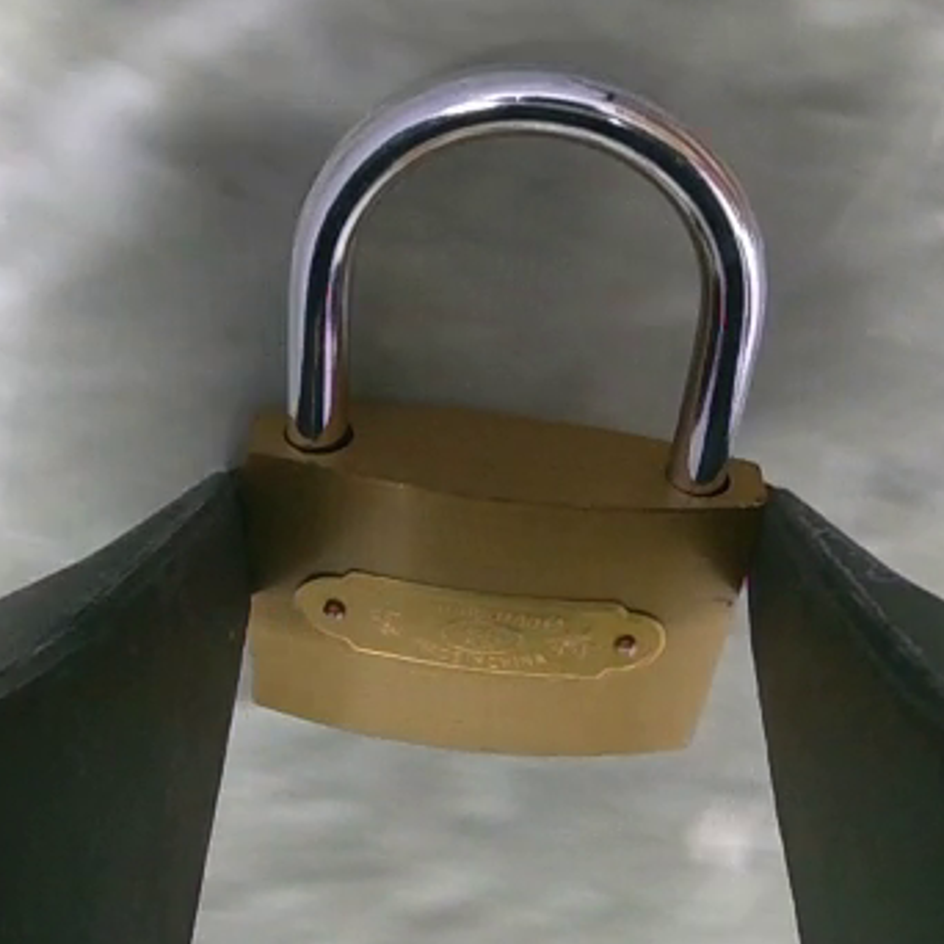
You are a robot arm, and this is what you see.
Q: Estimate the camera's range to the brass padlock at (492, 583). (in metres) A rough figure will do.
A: 0.14 m
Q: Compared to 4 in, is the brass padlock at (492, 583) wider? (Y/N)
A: N
